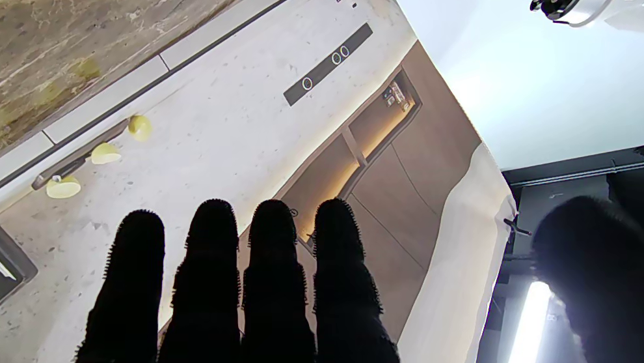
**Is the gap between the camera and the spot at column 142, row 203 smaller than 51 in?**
Yes

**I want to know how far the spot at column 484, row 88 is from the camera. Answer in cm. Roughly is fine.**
About 135 cm.

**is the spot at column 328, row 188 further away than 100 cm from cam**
No

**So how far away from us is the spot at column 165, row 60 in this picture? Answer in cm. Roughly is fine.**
62 cm or so.

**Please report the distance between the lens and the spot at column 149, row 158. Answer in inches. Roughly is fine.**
It's roughly 24 in from the lens.

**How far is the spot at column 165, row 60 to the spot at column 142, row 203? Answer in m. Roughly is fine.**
Around 0.26 m, point to point.

